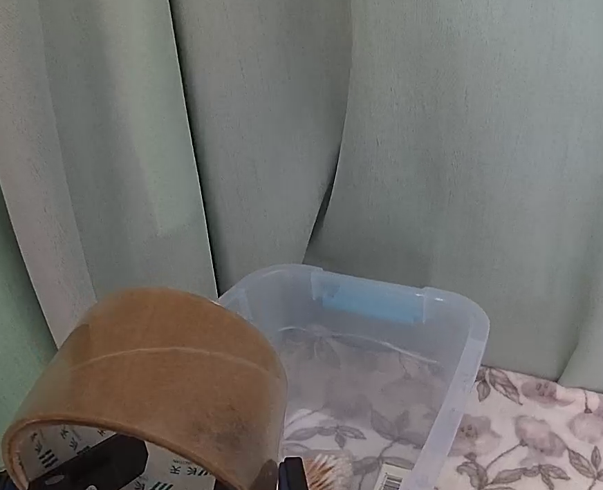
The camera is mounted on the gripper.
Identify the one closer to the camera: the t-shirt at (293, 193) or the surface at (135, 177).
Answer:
Not in this picture.
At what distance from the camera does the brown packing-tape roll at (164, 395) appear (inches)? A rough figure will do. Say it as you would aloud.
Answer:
Four inches.
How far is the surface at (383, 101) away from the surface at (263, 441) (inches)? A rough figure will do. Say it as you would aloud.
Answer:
Eleven inches.
